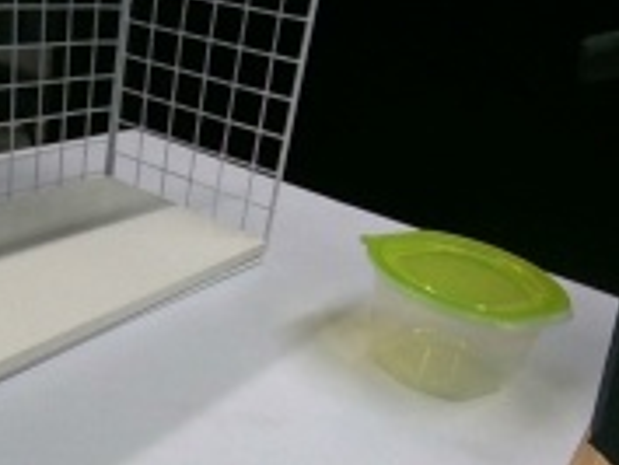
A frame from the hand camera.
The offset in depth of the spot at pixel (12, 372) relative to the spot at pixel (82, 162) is -30.7 cm.
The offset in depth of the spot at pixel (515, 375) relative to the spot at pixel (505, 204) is -67.6 cm.
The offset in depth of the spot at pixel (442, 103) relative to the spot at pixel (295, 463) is 79.6 cm.
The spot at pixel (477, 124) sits 113.5 cm from the camera.
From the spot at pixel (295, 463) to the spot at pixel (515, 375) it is 18.4 cm.
